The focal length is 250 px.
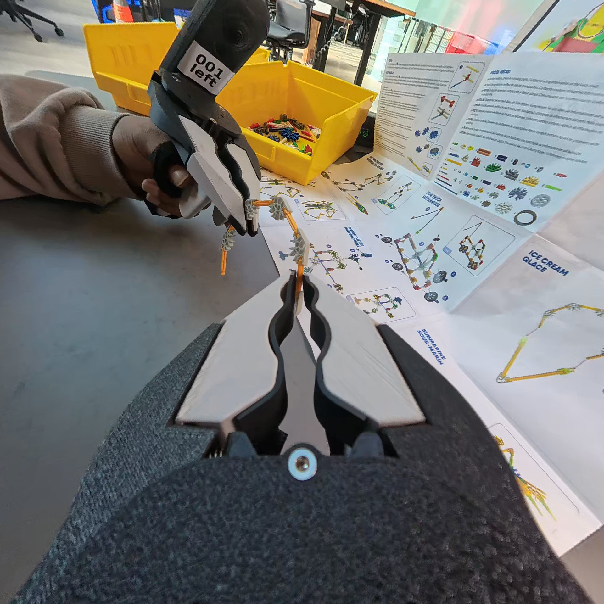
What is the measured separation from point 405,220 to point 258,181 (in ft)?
0.860

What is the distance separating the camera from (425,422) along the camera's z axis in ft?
0.210

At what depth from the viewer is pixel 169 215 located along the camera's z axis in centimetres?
28.9

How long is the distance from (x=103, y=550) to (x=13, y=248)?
1.081 feet

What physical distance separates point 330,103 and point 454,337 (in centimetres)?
56.3

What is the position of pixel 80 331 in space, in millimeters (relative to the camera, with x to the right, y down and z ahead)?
(-181, 24, 207)

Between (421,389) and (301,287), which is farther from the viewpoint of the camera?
(301,287)

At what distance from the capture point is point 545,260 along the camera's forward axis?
0.244m

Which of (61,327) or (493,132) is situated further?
(493,132)

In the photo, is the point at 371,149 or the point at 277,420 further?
the point at 371,149

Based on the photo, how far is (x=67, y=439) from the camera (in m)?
0.163

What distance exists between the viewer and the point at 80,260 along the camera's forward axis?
0.820 ft

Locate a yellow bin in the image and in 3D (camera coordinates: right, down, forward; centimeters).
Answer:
[343, 98], at (8.9, -43.6, 54.3)

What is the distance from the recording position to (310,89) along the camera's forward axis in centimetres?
56.0

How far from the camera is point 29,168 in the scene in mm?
250

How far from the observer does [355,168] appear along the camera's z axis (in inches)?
19.93

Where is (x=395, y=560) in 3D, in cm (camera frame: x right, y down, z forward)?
(1.5, 4.1, 4.0)

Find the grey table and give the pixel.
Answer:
(98, 310)

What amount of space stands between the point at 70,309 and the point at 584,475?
0.427m
